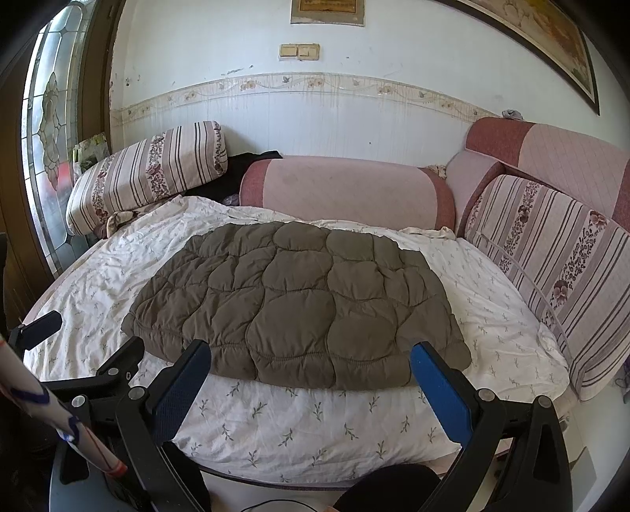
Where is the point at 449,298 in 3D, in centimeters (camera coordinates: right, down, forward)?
(32.8, 6.3, 50.7)

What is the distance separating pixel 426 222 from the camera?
2.672 ft

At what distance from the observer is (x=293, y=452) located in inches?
9.25

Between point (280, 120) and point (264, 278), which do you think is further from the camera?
point (280, 120)

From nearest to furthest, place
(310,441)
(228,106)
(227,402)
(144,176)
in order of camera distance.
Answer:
(310,441)
(227,402)
(144,176)
(228,106)

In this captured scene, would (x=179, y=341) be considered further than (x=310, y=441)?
Yes

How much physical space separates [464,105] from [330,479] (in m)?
1.402

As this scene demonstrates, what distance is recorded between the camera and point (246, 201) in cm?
85.1

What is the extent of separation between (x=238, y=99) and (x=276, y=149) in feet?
1.053

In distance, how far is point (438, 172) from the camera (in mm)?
939

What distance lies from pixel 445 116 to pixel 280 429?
1285 mm

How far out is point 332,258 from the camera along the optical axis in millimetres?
416

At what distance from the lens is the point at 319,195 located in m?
0.805

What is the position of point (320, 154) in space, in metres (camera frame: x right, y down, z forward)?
(0.041, -0.532, 1.004)

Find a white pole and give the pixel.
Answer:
[47,414]

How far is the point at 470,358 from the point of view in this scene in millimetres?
284

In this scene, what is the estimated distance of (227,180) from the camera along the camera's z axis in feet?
2.889

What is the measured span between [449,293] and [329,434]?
1.449ft
